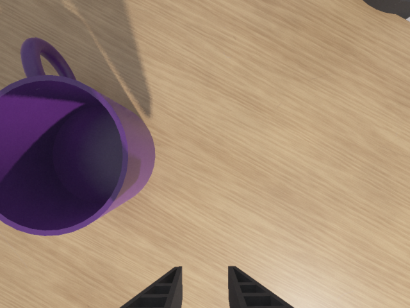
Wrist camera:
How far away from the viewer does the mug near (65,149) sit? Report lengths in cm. 20.9 centimeters.
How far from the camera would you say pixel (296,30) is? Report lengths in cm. 21.4 centimeters.
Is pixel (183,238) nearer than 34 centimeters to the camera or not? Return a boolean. True
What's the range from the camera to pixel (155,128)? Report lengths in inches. 8.4 inches.
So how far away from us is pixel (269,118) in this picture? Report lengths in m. 0.214 meters.
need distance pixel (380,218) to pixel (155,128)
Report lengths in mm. 207 millimeters.
